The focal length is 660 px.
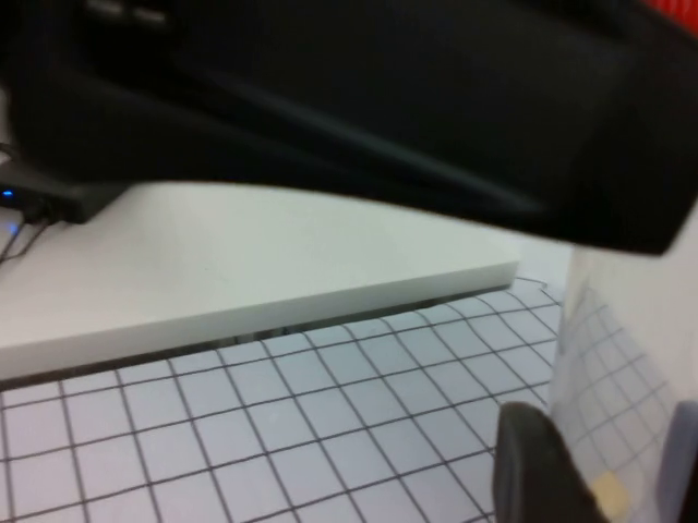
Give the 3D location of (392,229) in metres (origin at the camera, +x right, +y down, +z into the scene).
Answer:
(0.058, -0.045, 0.740)

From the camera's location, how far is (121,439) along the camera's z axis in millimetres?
449

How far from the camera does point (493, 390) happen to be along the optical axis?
542mm

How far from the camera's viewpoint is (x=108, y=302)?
56.3cm

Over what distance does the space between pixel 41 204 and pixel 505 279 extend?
486 mm

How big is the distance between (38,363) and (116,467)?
135mm

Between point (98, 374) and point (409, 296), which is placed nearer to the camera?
point (98, 374)

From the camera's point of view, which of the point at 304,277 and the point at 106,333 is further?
the point at 304,277

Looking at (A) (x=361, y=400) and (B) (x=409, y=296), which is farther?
(B) (x=409, y=296)

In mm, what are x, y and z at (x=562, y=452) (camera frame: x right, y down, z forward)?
(31, 26, 92)

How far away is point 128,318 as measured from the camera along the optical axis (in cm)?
54.8

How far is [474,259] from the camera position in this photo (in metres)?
0.708

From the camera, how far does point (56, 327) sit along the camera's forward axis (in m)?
0.527

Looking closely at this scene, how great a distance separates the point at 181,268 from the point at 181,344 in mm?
87

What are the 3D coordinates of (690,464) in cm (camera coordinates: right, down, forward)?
(5.6, 3.1, 10.6)

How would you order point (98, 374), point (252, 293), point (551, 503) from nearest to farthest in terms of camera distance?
point (551, 503), point (98, 374), point (252, 293)

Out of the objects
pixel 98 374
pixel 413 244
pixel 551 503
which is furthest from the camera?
pixel 413 244

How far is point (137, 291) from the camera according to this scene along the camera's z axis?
58.2 cm

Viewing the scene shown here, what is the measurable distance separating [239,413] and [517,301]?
31.7cm

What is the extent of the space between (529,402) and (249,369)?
0.746 ft

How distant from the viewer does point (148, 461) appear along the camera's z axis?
437 millimetres

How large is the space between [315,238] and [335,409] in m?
0.246

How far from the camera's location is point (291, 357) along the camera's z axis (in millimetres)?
541
